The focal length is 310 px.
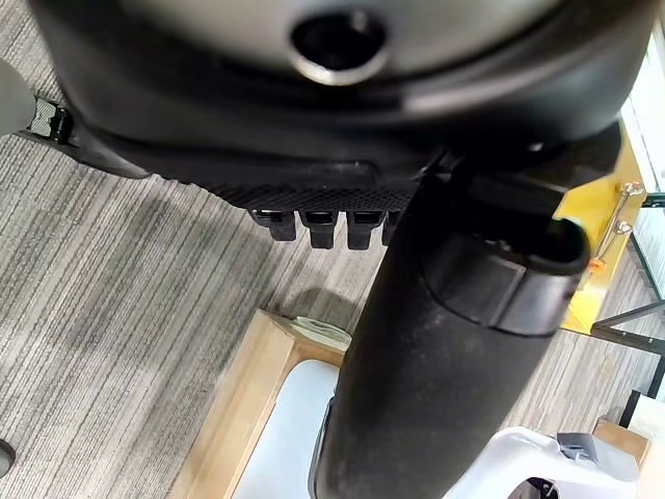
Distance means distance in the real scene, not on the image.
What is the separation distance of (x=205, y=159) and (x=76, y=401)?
2.100ft

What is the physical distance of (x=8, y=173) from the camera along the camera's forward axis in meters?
0.422

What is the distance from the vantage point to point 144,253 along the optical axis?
505 mm

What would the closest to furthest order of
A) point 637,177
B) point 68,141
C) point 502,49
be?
point 502,49, point 68,141, point 637,177

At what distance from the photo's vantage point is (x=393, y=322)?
6.1cm

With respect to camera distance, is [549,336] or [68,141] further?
[68,141]

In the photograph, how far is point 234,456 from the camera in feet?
1.555

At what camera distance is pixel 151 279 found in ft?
1.679

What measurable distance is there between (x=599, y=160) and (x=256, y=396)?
52.5 centimetres

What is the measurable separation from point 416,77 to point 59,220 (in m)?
0.596

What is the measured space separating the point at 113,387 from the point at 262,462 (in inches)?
11.19

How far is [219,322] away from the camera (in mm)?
556

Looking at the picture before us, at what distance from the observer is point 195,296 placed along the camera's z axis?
53.6cm

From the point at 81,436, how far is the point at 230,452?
0.250 meters

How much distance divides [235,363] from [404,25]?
0.605 m

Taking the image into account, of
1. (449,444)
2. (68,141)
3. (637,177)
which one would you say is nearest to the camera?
(449,444)

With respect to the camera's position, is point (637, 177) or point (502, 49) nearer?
point (502, 49)

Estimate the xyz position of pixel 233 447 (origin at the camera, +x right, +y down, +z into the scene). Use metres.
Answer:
(-0.176, 0.286, 0.486)

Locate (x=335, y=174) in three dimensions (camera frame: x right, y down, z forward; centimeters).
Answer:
(-0.2, -1.7, 6.0)

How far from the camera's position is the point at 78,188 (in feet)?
1.511

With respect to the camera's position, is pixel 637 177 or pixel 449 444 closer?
pixel 449 444

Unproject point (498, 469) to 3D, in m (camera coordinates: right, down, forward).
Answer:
(0.092, 0.126, 0.192)

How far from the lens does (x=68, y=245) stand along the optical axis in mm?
466
